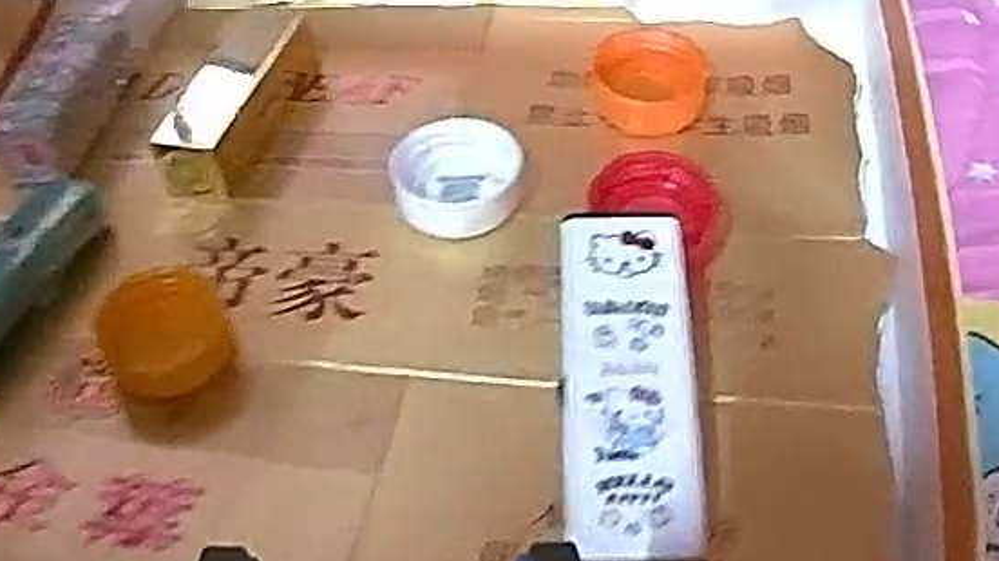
Does the orange cap near (x=163, y=333) measure more than 0.5 inches in width?
1) Yes
2) No
Answer: 1
From the camera's view, to reach the orange-rimmed tray near (x=932, y=402), which way must the orange cap near (x=163, y=333) travel horizontally?
1) right
2) left
Answer: 1
Does the white cap near (x=458, y=178) measure under 0.55 inches across?
1) Yes
2) No
Answer: 2
What 3D move in camera directions (left/right, up/down, forward/back) takes the white cap near (x=458, y=178) to the position of the orange-rimmed tray near (x=932, y=402)?
1) left by 3.5 inches, down by 1.9 inches and back by 2.4 inches
2) left by 3.5 inches, up by 1.9 inches and back by 2.4 inches
3) right by 3.5 inches, up by 1.9 inches and back by 2.4 inches
4) right by 3.5 inches, down by 1.9 inches and back by 2.4 inches
Answer: 4
Pretend the robot grabs the orange-rimmed tray near (x=932, y=402) and brings it to the gold box near (x=237, y=104). Does the gripper carry it left or right in the frame?
1) left
2) right
Answer: 1
Versus the white cartoon-cat box near (x=628, y=388), is the orange-rimmed tray near (x=932, y=402) further right or further left in the image?
1) left
2) right
Answer: 2
Image-space vertical direction needed to move the gold box near (x=237, y=104) onto the orange-rimmed tray near (x=932, y=402): up or down?
1) up
2) down
Answer: 2
